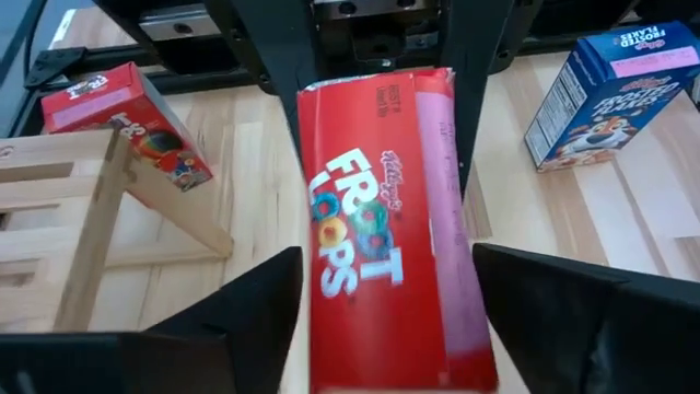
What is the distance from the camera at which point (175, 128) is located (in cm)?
30.8

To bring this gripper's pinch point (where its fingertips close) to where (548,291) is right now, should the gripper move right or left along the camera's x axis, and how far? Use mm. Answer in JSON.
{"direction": "right", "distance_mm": 29}

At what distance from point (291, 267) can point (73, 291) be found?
0.12 meters

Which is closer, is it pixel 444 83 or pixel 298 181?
pixel 444 83

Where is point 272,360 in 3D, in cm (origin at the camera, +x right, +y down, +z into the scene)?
(-1.9, 3.7, 8.1)

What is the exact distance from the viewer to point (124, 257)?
1.114ft

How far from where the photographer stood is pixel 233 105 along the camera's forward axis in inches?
16.46

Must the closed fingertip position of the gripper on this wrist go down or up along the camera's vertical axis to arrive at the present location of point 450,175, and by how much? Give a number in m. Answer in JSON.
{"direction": "up", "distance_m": 0.025}

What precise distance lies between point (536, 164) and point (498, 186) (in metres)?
0.04

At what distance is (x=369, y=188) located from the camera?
8.6 cm

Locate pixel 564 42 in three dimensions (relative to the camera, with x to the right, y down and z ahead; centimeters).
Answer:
(24.4, -18.3, 40.4)

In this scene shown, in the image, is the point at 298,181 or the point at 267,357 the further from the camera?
the point at 298,181

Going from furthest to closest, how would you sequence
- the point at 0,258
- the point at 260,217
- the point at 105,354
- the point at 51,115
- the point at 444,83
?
the point at 260,217, the point at 51,115, the point at 0,258, the point at 444,83, the point at 105,354

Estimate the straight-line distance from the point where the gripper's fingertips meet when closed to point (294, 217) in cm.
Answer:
24.7

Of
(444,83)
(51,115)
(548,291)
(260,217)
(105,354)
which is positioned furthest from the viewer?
(260,217)

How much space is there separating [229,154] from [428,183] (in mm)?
340

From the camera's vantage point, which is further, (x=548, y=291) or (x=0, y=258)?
(x=0, y=258)

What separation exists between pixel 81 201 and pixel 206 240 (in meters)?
0.13

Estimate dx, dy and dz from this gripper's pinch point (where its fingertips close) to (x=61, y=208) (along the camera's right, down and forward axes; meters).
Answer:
(-0.147, -0.016, 0.055)

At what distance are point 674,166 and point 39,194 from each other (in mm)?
487

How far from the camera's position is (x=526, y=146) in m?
0.36

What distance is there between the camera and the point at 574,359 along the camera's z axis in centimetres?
6.3

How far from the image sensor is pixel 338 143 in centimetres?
9.0

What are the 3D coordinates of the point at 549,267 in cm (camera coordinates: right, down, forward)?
(4.2, 1.4, 7.5)

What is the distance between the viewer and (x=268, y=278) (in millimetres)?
82

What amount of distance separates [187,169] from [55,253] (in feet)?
0.66

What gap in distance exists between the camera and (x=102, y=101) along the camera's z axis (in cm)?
26.5
